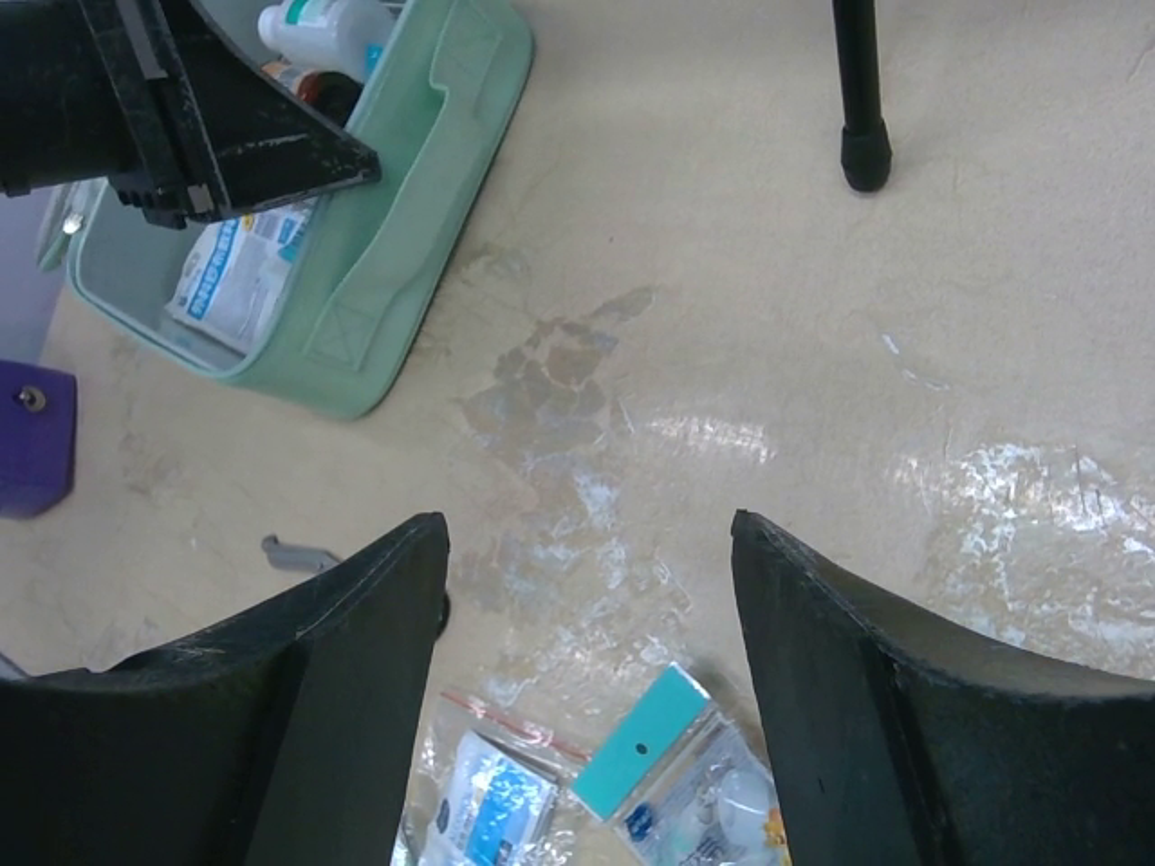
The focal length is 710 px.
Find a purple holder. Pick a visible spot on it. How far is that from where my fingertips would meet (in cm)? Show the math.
Where the fingertips would meet: at (585, 529), depth ≈ 14.9 cm
Purple holder: at (38, 397), depth ≈ 53.7 cm
Forward = object depth − fingertip depth = 53.7 − 14.9 = 38.8 cm
Right of the fingertips ≈ -42.2 cm
Down from the fingertips ≈ -5.3 cm
Total distance = √(forward² + right² + down²) = √(38.8² + (-42.2)² + (-5.3)²) = 57.6 cm
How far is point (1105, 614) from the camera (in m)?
0.22
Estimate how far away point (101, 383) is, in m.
0.55
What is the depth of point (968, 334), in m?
0.26
